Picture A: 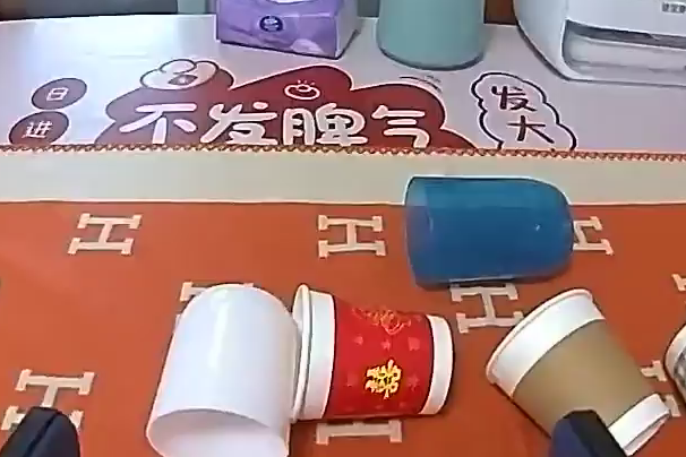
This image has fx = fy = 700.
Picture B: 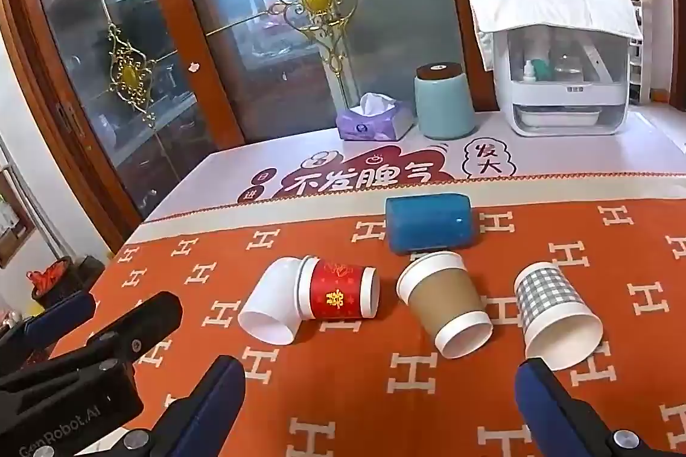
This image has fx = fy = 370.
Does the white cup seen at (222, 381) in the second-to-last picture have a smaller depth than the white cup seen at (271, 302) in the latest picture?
yes
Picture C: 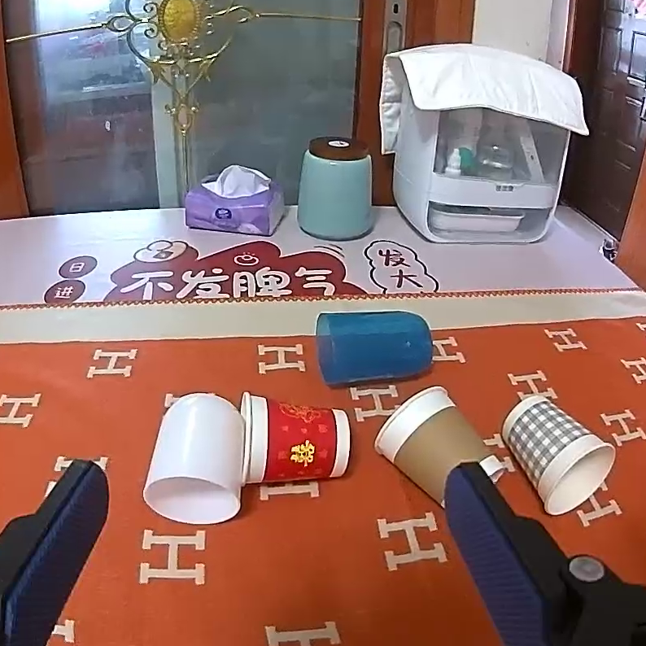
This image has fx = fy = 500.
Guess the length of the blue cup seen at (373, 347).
11.1 cm
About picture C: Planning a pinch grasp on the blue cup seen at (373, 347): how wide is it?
6.6 cm
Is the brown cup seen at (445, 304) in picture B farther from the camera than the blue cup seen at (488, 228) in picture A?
no
